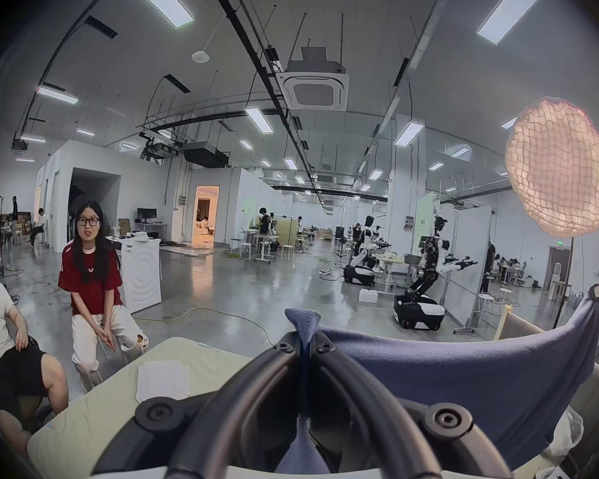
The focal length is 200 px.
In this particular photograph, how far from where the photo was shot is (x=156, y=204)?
5.953 m

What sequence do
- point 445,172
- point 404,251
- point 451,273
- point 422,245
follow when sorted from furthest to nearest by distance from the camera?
point 445,172
point 404,251
point 451,273
point 422,245

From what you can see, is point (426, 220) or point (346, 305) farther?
point (426, 220)

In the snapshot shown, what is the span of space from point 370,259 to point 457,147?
550.6cm

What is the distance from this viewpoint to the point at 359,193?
689.7 centimetres

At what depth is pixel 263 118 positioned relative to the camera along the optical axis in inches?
147.02

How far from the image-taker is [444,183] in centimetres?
626.8

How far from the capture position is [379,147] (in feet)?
20.004

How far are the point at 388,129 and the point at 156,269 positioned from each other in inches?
273.99

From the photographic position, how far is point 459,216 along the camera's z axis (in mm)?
2664

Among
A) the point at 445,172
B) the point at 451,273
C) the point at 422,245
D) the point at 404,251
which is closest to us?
the point at 422,245

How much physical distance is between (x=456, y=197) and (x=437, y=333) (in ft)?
21.899

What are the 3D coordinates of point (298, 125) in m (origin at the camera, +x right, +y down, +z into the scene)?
(-0.085, -4.179, 6.661)

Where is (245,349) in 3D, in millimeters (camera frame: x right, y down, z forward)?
(-512, 1013, 1647)

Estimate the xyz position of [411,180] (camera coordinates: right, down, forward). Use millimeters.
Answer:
(3309, -1806, 5254)

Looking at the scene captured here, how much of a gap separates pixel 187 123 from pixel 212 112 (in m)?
1.301

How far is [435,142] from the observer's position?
5.403 m

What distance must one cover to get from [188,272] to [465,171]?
31.323 feet

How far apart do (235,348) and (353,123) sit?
6.841 m

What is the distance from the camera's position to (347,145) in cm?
702.5

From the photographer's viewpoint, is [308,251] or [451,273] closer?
[451,273]

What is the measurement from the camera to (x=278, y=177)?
291.91 inches
